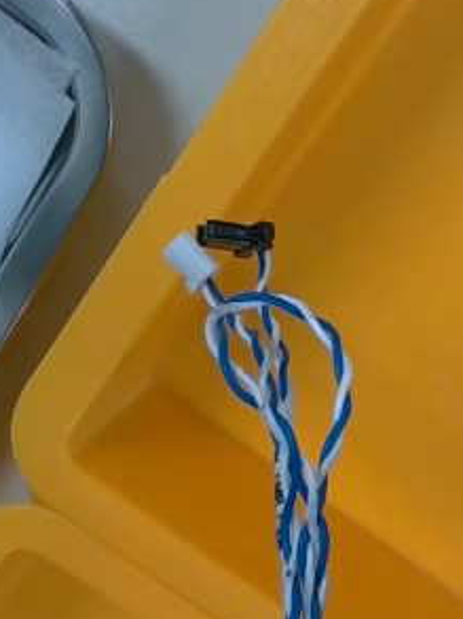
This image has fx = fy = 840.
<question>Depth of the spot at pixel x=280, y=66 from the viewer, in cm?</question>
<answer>About 19.1 cm.</answer>
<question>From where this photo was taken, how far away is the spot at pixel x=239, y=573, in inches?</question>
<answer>About 8.9 in.</answer>
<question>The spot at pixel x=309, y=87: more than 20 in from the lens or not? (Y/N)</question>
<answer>N.</answer>
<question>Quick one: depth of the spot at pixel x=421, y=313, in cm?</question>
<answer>About 26.1 cm.</answer>
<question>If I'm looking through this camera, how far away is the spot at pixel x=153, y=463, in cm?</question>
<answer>About 24.7 cm.</answer>
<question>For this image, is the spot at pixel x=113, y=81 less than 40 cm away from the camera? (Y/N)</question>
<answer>Y.</answer>
